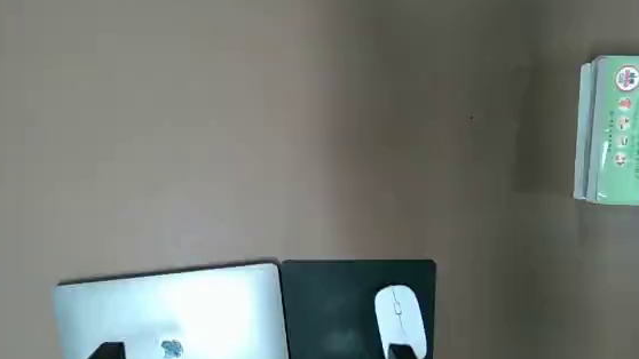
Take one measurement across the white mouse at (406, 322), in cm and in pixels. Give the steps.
True size ≈ 5.5 cm
Endpoints: (379, 328), (421, 320)
Size in pixels = sqrt((421 - 379)^2 + (328 - 320)^2) = 43 px
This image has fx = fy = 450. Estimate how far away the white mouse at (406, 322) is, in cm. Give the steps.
Distance from the camera = focal length * true size / size in pixels = 450 * 5.5 / 43 = 57.6 cm
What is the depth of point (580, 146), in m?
0.567
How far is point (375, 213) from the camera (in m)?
0.583
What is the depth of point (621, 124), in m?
0.528
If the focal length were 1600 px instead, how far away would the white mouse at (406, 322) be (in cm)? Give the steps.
Distance from the camera = focal length * true size / size in pixels = 1600 * 5.5 / 43 = 204.7 cm
